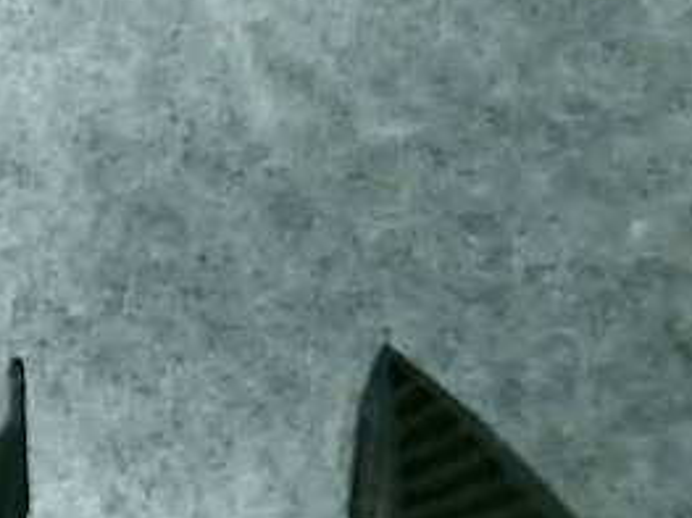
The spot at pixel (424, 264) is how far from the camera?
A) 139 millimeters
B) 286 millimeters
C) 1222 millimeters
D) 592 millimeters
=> A) 139 millimeters
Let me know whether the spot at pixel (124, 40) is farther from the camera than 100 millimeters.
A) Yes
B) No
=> A) Yes
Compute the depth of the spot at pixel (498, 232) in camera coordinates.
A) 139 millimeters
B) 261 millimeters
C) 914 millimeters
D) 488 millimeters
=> A) 139 millimeters
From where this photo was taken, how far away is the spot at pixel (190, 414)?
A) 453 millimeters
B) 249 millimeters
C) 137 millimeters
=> C) 137 millimeters
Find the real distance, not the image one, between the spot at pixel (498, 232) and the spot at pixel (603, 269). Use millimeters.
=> 12 millimeters
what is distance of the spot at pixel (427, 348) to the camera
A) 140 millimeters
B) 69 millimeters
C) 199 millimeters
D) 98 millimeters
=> A) 140 millimeters
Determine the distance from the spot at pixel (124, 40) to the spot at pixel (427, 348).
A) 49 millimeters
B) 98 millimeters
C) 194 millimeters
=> A) 49 millimeters
